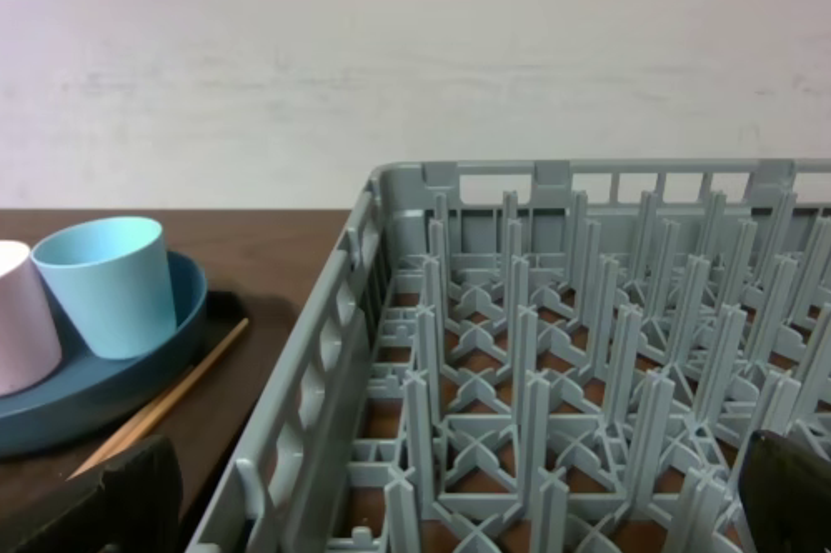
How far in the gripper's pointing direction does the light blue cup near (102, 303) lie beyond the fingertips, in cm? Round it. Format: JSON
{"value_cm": 23}
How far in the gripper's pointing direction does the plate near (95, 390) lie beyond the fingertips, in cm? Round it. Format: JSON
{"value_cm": 17}
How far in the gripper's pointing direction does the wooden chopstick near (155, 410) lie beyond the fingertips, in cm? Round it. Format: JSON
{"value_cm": 20}
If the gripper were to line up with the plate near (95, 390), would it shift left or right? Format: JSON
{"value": "left"}
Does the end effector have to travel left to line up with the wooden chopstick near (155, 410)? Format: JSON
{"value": true}
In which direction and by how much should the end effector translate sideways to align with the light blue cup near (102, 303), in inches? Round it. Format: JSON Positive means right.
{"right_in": -9}
